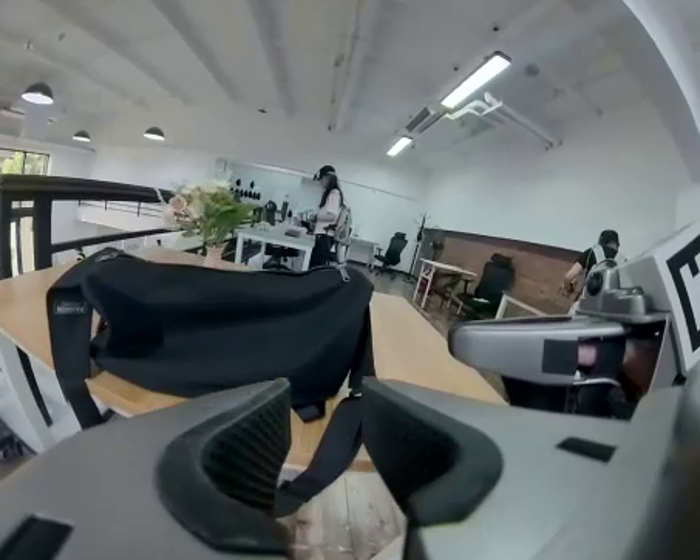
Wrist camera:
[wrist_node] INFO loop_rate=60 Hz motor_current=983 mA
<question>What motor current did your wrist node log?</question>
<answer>The logged motor current was 983 mA.</answer>
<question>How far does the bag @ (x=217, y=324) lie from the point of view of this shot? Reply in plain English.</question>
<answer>Its depth is about 0.28 meters.</answer>
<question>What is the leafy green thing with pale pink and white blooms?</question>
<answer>A bunch of flowers</answer>
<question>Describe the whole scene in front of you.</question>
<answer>A black bag with a strap lies on a light wooden tabletop just beyond the gripper's dark, textured fingers, with a bunch of flowers behind it. Farther back is a bright, open office-like room with desks, black chairs and a wood-panelled lower wall. Two people wearing dark caps are in the room, one standing near a white table and the other over on the right.</answer>
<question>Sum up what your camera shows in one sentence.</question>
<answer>A gripper faces a black bag on a wooden table in a spacious white room with desks, chairs and two people in the background.</answer>
